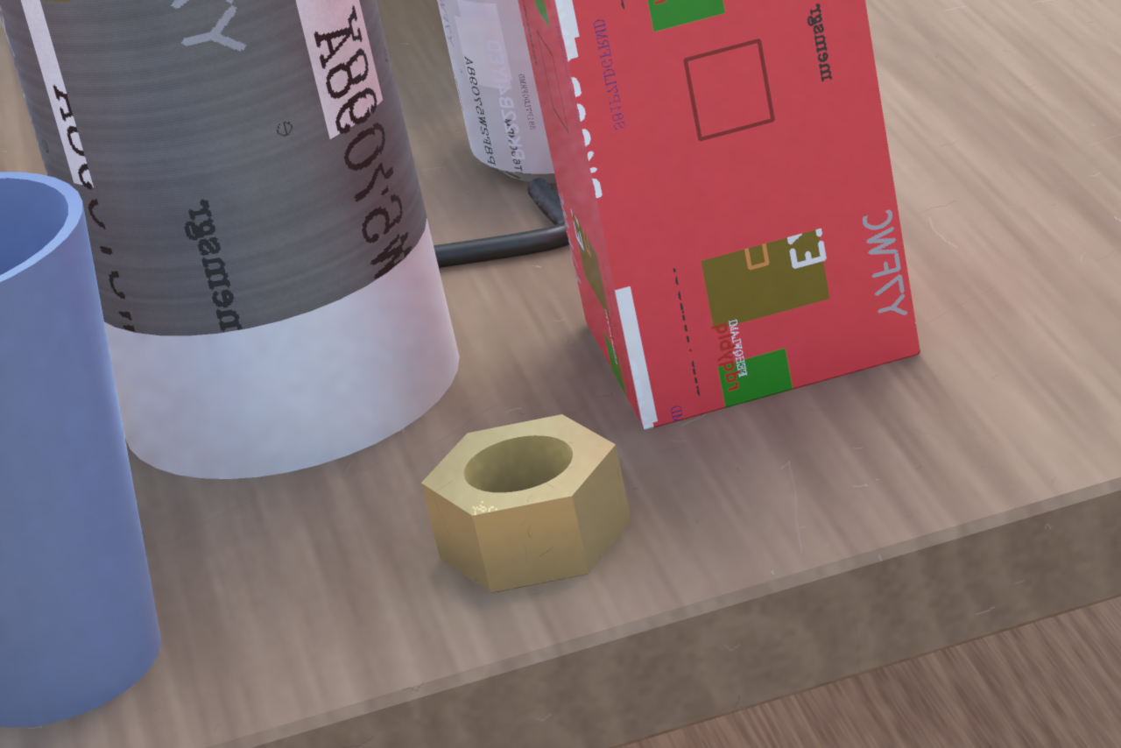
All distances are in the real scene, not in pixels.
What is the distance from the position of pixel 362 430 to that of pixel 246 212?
66 mm

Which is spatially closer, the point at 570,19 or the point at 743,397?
the point at 570,19

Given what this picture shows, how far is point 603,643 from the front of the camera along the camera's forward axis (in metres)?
0.659

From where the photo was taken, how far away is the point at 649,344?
0.724 meters

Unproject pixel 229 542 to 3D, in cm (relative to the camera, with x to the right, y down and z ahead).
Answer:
(-7.8, 4.0, 72.5)

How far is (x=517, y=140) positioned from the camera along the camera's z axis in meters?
0.864

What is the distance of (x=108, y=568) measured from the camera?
0.661 meters

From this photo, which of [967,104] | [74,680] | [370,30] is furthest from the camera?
[967,104]

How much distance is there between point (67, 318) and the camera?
24.97 inches

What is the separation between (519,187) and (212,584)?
0.207 meters

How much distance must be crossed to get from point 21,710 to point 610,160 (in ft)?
0.591

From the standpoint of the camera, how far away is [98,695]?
2.199ft

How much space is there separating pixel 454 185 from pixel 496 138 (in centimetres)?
2.4

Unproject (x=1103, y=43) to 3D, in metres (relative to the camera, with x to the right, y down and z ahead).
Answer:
(0.156, -0.095, 0.886)

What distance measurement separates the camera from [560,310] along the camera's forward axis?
2.627 ft

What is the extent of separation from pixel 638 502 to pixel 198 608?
0.103 metres

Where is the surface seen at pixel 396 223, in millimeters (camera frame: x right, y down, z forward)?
(-40, -36, 746)

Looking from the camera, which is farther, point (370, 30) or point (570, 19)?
point (370, 30)

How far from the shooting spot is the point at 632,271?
2.347 feet

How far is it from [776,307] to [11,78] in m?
0.399

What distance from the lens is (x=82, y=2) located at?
0.697 meters

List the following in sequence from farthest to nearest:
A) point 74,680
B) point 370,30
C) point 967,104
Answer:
point 967,104, point 370,30, point 74,680
